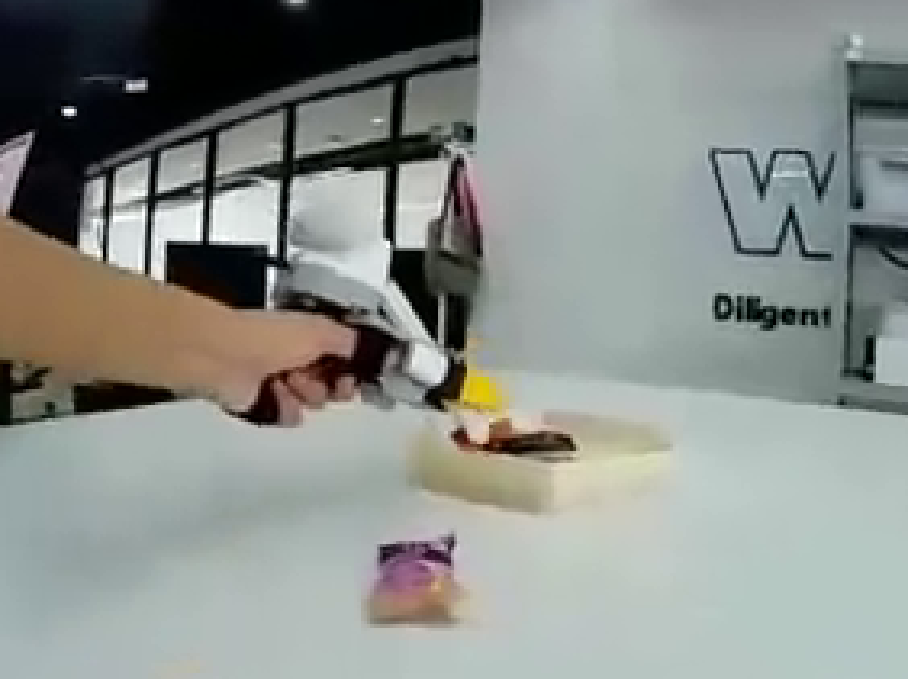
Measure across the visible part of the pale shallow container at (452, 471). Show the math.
True size ≈ 18.3 cm
Opposite edges: (410, 463), (671, 463)
Size in pixels = 671 - 410 = 261 px
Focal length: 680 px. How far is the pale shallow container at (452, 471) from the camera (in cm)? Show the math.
Distance = focal length * true size / size in pixels = 680 * 18.3 / 261 = 47.7 cm
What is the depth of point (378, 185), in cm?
393.4
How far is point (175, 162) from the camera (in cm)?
485.6
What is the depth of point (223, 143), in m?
4.58
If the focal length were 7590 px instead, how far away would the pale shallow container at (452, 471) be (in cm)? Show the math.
Distance = focal length * true size / size in pixels = 7590 * 18.3 / 261 = 532.2 cm
